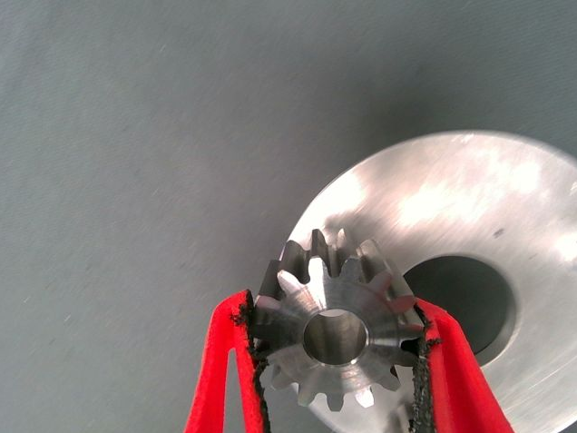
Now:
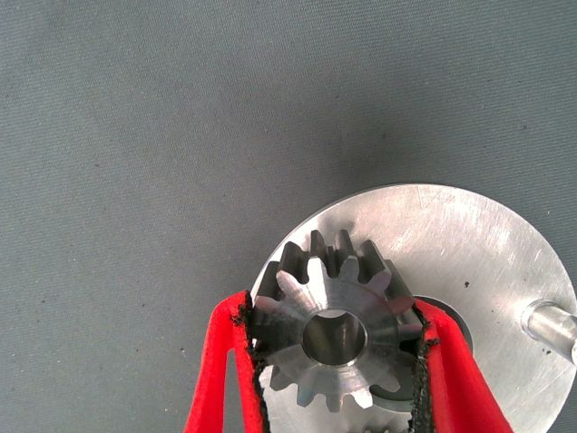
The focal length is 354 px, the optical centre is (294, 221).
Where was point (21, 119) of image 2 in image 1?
[50, 88]
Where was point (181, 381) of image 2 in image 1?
hidden
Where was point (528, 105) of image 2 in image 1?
out of view
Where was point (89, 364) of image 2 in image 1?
[135, 325]
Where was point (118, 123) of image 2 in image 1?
[141, 83]
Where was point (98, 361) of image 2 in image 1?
[143, 322]
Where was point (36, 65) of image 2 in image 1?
[58, 31]
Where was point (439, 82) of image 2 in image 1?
[478, 5]
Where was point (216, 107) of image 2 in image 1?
[237, 58]
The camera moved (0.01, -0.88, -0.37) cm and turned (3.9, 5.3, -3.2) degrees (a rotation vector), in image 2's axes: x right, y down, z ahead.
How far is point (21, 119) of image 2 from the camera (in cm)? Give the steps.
In image 1: (50, 88)
Lens distortion: small
Corrected for the turn = (50, 88) rotated by (-3.9, -5.3, 3.2) degrees = (13, 92)
Disparity in y = 92 − 119 = -27 px
Pixels from centre = 92 − 221 = -129 px
Depth = (focal length × move down − pixels from centre × move ahead) / disparity = (354 × (-0.88) − (-129) × (-0.37)) / (-27) = (-311.52 − 47.73) / (-27) = -359.25 / (-27) = 13.3 cm
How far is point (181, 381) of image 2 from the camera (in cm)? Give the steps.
In image 1: hidden, so can't triangulate
Estimated depth ≈ 14.8 cm
